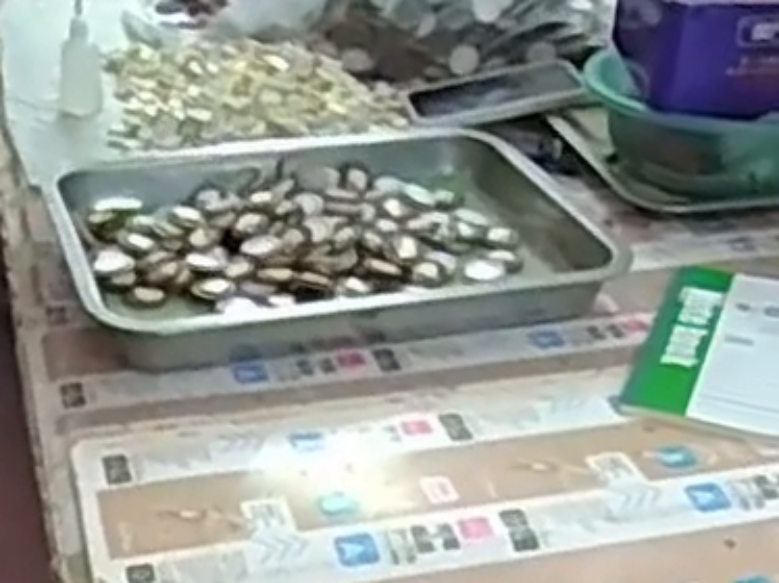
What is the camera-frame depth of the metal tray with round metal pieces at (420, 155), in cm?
94.8
